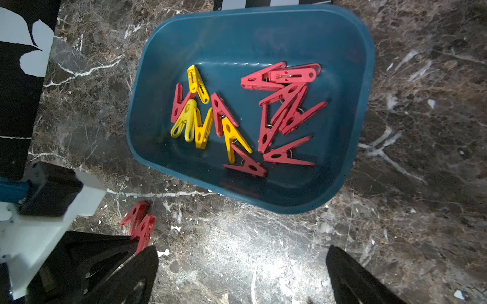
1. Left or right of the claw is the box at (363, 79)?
Right.
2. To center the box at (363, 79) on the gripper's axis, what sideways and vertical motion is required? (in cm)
Right by 9.0 cm; up by 7.9 cm.
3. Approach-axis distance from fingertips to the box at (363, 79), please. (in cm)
Roughly 7.5 cm.
